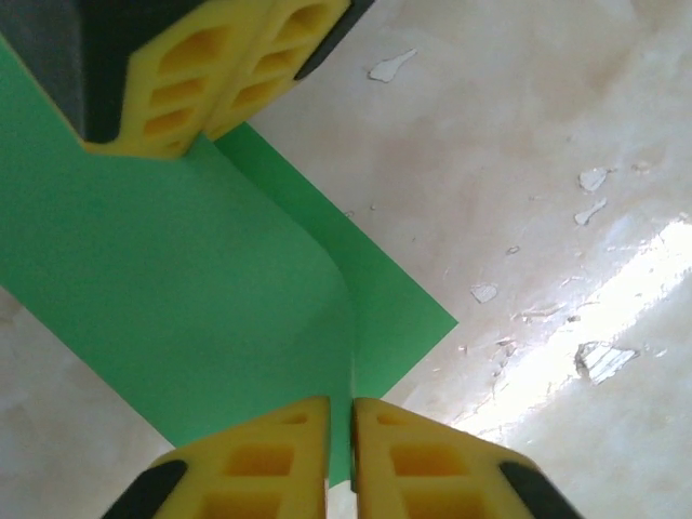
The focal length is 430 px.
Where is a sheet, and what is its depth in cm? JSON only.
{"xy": [194, 281], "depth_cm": 13.3}
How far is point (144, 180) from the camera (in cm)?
13.5
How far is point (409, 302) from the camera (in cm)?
14.1
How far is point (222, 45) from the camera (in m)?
0.06
